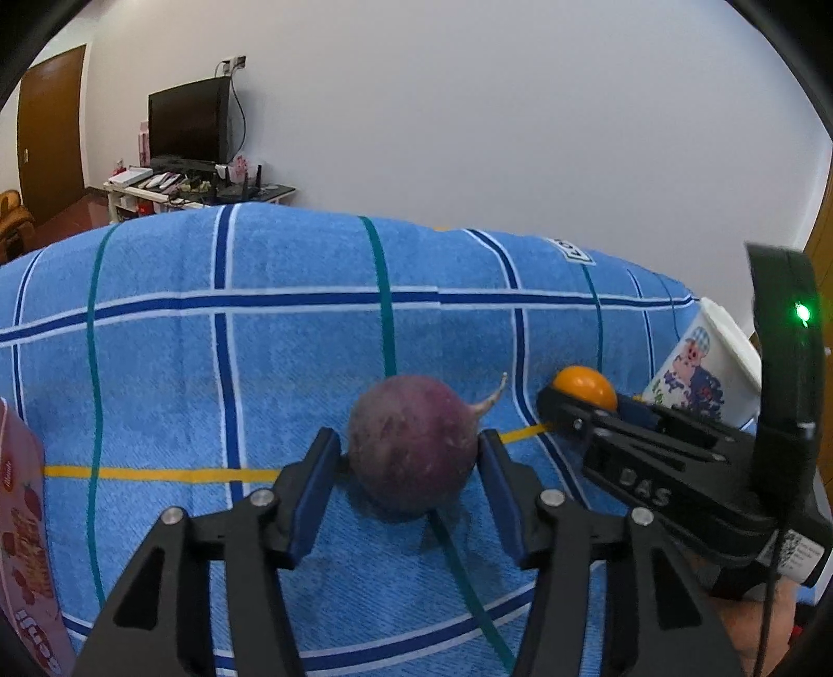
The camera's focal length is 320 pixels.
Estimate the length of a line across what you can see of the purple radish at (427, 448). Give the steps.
Physical size ~ 4.8 cm
Opposite edges: (426, 376), (429, 510)
Size in pixels = sqrt((429 - 426)**2 + (510 - 376)**2) = 134 px
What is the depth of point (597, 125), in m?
0.657
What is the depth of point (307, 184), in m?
1.168
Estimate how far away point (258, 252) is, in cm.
13.3
